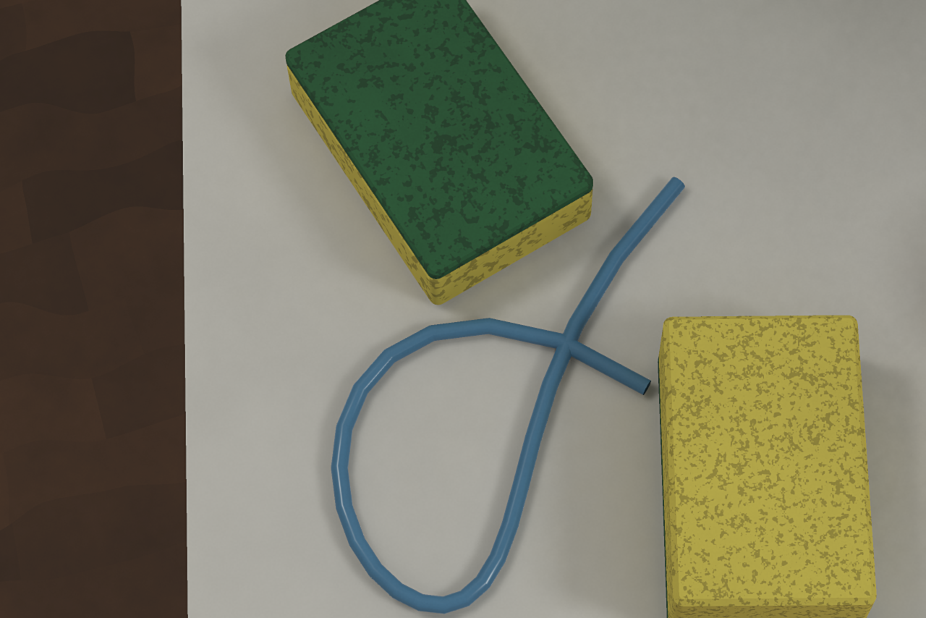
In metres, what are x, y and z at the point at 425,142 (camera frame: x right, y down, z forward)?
(-0.014, -0.062, 0.915)

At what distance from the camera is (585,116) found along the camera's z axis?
0.953 m

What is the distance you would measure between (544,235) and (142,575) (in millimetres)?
821

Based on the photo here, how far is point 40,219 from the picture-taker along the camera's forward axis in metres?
1.779

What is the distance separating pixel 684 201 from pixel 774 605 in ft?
0.575

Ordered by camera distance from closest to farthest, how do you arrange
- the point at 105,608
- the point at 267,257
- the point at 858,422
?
1. the point at 858,422
2. the point at 267,257
3. the point at 105,608

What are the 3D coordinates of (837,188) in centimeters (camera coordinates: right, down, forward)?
(14.4, -4.6, 93.9)

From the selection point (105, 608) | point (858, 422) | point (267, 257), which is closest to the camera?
point (858, 422)

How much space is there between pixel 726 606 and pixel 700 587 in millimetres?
11

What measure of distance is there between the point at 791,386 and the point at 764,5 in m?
0.180

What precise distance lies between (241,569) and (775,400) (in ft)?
0.660

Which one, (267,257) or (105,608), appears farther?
(105,608)

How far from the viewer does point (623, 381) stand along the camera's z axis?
90.5cm

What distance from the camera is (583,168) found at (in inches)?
35.80

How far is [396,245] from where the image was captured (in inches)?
36.39

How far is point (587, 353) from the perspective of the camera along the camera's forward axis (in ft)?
2.980

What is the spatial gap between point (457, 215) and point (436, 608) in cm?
14.5

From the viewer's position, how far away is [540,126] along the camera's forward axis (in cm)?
91.6

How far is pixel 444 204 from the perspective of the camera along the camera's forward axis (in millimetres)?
905

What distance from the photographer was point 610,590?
0.880 metres

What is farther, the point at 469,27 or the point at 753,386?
the point at 469,27

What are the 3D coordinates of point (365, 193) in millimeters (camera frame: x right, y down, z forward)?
(-37, -44, 926)

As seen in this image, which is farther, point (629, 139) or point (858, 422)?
point (629, 139)
